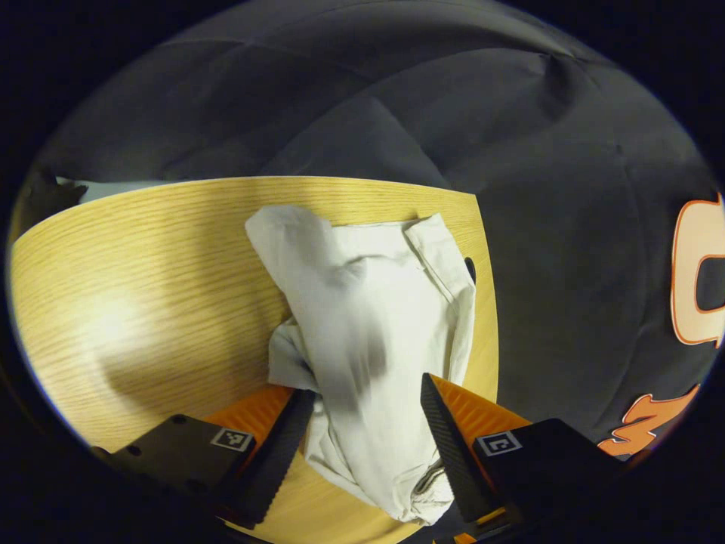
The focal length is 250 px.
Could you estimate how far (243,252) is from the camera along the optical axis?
0.371 feet

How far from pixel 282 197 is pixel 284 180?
0.55 inches

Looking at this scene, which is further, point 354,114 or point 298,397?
point 354,114

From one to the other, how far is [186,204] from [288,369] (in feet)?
0.348

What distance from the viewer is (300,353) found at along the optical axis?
0.113 meters

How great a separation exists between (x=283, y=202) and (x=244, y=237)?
34 mm

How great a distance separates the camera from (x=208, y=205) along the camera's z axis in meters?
0.101

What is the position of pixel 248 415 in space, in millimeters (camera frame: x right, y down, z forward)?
(-49, 68, 77)

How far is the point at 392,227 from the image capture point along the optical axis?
0.187 m

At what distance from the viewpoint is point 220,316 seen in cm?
10.2

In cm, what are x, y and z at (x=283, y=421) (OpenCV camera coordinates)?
(-3.3, 6.9, 7.7)

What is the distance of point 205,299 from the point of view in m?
0.098

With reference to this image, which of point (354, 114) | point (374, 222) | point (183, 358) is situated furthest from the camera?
point (354, 114)

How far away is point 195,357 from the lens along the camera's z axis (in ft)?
0.294

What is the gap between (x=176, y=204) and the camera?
87mm

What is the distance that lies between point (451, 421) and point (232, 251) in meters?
0.135

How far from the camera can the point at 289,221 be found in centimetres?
11.9

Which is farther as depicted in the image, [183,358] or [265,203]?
[265,203]

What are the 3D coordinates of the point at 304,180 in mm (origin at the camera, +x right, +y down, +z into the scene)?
(-38, -67, 143)

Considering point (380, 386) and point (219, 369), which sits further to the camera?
point (380, 386)

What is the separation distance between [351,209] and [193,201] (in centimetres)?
10.5

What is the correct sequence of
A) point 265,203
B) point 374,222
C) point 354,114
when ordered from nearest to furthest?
1. point 265,203
2. point 374,222
3. point 354,114

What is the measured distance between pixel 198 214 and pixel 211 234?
1.4 centimetres
